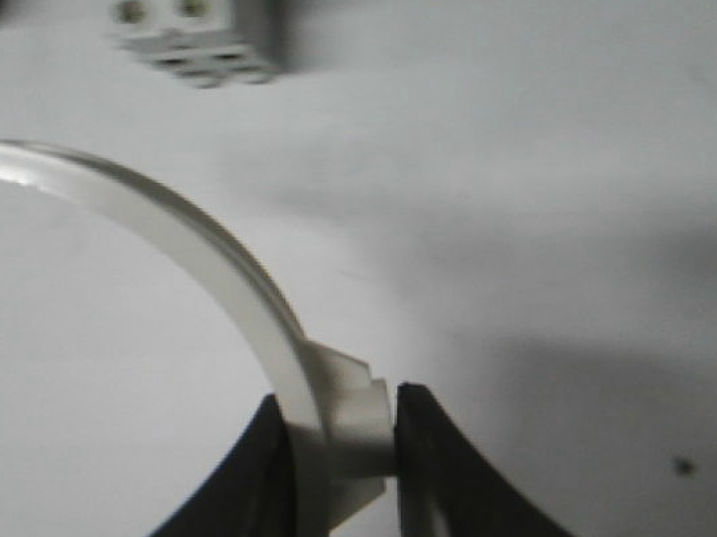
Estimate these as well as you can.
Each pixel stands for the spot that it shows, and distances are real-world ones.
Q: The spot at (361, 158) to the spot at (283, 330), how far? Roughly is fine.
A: approx. 11 centimeters
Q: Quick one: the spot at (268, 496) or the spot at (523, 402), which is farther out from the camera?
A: the spot at (523, 402)
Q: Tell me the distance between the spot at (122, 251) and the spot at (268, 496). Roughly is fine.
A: approx. 16 centimeters
